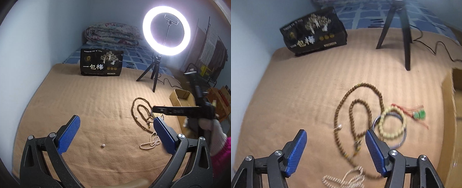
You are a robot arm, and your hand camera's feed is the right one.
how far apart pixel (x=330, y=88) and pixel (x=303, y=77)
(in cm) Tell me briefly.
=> Taking depth into account, pixel (x=330, y=88) and pixel (x=303, y=77) are 12.1 centimetres apart.
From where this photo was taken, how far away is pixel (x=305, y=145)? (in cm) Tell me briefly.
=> The z-distance from the camera to pixel (x=305, y=145) is 23.1 centimetres.
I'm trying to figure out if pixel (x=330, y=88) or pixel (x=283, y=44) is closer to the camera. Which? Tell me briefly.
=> The nearer to the camera, of pixel (x=330, y=88) and pixel (x=283, y=44), is pixel (x=330, y=88).
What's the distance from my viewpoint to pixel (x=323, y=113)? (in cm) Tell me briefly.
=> Seen from the camera, pixel (x=323, y=113) lies at a depth of 26.4 centimetres.
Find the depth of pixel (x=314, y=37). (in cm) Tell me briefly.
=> The distance from the camera to pixel (x=314, y=37) is 35.5 centimetres.
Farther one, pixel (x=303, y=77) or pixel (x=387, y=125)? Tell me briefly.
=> As for pixel (x=303, y=77) and pixel (x=387, y=125), the farther away is pixel (x=303, y=77).
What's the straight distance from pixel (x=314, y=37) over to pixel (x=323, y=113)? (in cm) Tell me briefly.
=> The segment joining pixel (x=314, y=37) and pixel (x=323, y=113) has a length of 28.1 centimetres.
